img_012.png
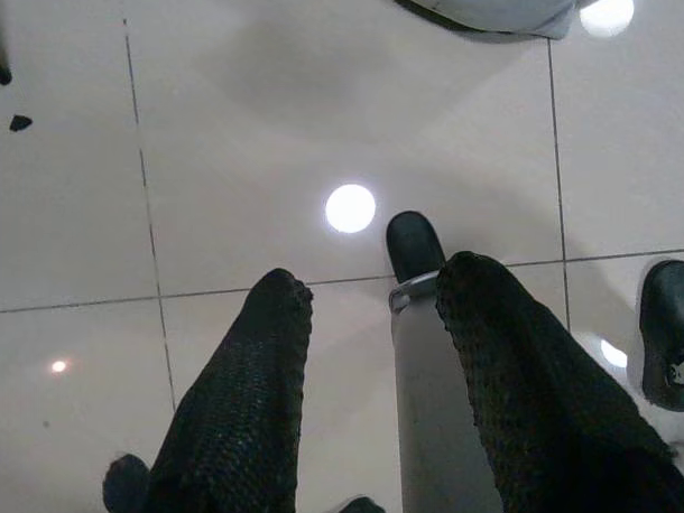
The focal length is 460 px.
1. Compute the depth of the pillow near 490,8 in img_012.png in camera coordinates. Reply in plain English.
The estimated depth of the pillow near 490,8 in img_012.png from the camera is 57.2 centimeters.
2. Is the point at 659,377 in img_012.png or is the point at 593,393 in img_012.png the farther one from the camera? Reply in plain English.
Comparing the point at 593,393 in img_012.png and the point at 659,377 in img_012.png, the more distant object is the point at 659,377 in img_012.png.
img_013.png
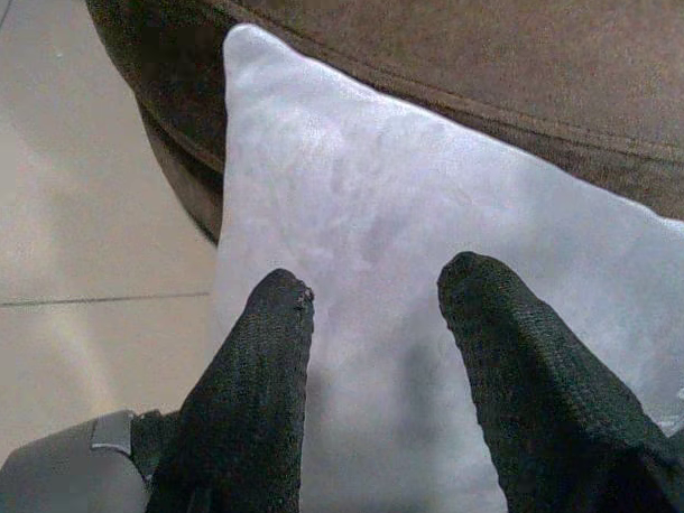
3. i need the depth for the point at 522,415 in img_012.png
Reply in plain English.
From the lens, the point at 522,415 in img_012.png is about 6.5 centimeters away.
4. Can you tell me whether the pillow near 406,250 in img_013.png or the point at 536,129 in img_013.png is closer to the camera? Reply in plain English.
Between the pillow near 406,250 in img_013.png and the point at 536,129 in img_013.png, the one more in the foreground is the pillow near 406,250 in img_013.png.
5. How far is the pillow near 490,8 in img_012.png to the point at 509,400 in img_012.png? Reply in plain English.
The vector from the pillow near 490,8 in img_012.png to the point at 509,400 in img_012.png has a length of 62.6 centimeters.
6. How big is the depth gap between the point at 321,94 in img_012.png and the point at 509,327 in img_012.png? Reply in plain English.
Seen from the camera, the point at 321,94 in img_012.png lies further off than the point at 509,327 in img_012.png by about 55.1 centimeters.
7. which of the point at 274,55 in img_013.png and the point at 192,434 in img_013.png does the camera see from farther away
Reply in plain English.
Ranking the point at 274,55 in img_013.png and the point at 192,434 in img_013.png by depth, the farther comes out as the point at 274,55 in img_013.png.
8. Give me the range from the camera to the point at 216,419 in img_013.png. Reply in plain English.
Relative to the camera, the point at 216,419 in img_013.png sits at a depth of 6.2 centimeters.
